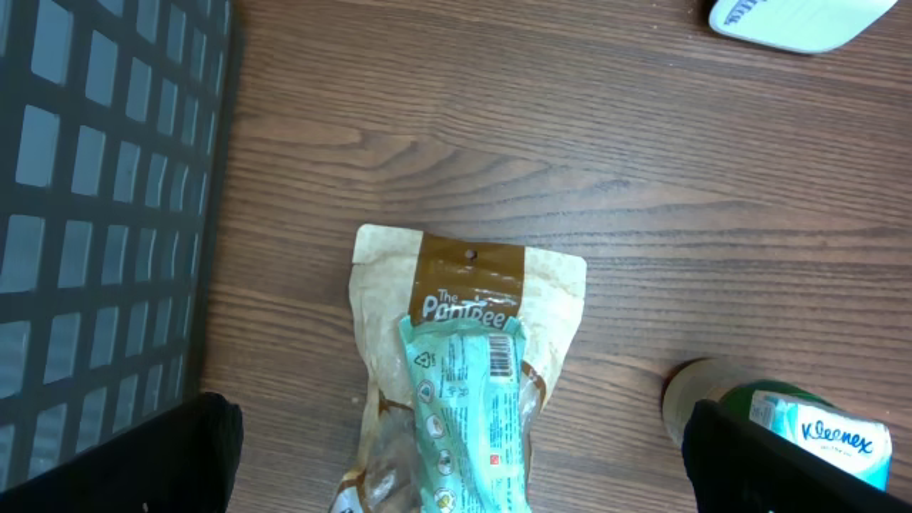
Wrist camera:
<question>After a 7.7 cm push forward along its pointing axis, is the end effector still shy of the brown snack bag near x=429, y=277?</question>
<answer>Yes</answer>
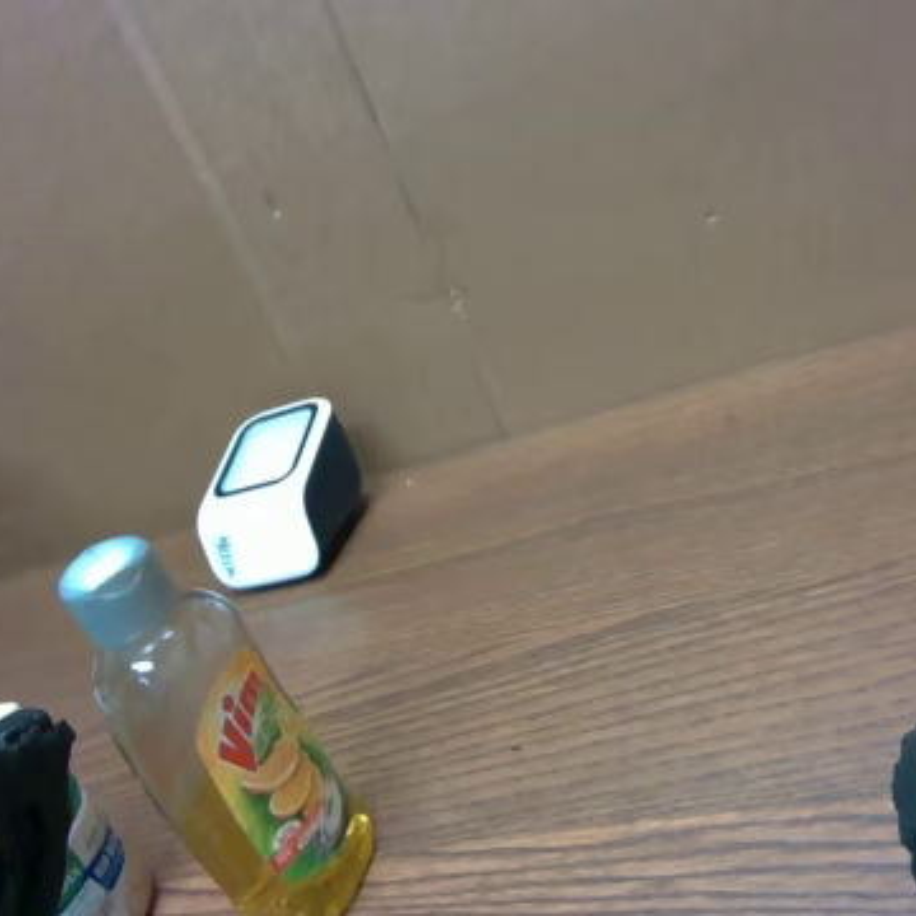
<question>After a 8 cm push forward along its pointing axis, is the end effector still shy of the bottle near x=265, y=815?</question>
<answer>Yes</answer>
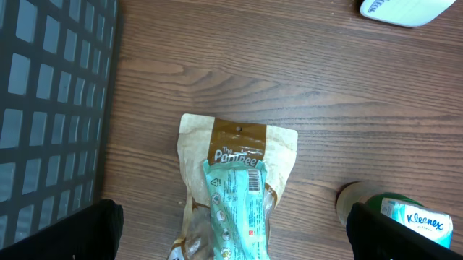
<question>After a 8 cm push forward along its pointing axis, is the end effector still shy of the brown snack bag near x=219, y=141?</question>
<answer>Yes</answer>
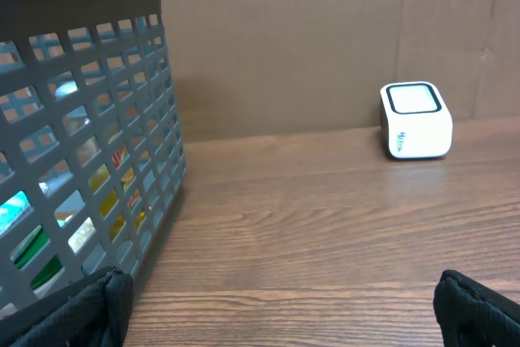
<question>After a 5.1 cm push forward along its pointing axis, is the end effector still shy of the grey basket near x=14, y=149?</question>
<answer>Yes</answer>
